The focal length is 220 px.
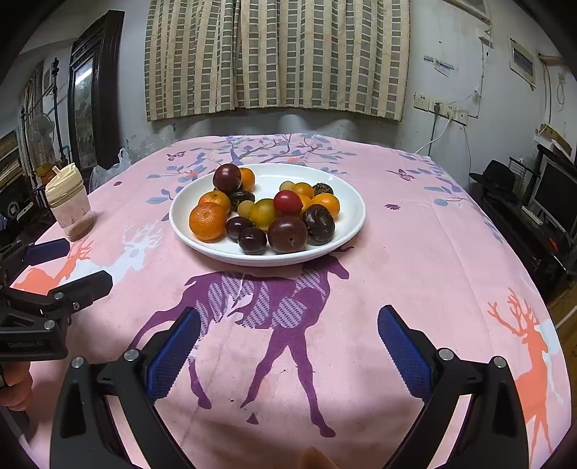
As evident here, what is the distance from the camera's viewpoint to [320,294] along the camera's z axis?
0.199 meters

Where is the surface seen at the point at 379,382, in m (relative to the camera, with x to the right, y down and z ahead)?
(0.065, 0.099, 0.130)

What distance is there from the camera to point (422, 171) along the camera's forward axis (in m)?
0.483

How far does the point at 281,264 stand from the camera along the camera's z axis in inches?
7.94

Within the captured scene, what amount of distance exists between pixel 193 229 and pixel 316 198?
0.515 ft

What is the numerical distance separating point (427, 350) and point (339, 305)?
0.404 feet

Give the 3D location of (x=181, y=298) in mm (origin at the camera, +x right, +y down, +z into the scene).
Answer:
(-104, 50, 192)

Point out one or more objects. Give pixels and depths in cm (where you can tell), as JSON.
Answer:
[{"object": "lidded cream cup", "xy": [69, 202]}, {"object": "white oval plate", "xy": [346, 194], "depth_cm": 31.3}]

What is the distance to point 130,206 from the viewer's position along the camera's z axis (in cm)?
33.0

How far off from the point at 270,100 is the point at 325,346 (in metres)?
1.024

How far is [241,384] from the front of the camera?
0.437 ft

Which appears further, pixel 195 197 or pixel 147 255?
pixel 195 197

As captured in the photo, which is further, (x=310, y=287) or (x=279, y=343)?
(x=310, y=287)

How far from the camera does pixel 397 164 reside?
1.689 ft

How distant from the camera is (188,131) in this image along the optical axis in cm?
110.6

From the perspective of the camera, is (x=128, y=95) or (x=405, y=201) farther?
(x=128, y=95)

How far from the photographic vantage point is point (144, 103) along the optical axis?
1001 millimetres

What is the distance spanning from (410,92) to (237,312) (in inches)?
47.58
